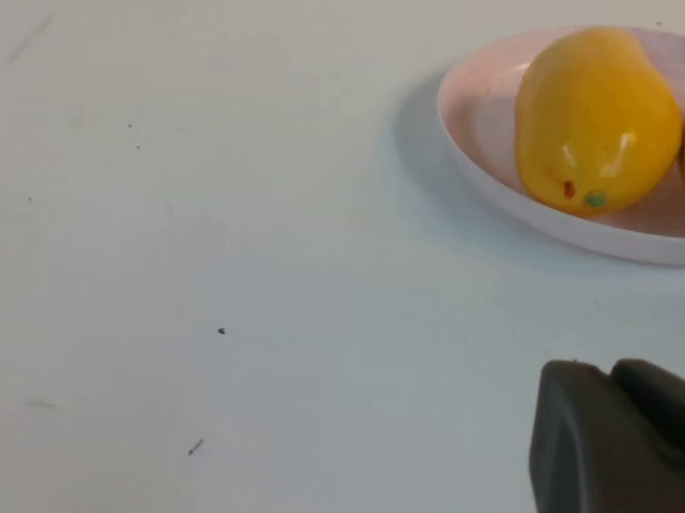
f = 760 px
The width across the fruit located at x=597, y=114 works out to 2.7 in.
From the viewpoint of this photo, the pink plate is 15.6 in away.
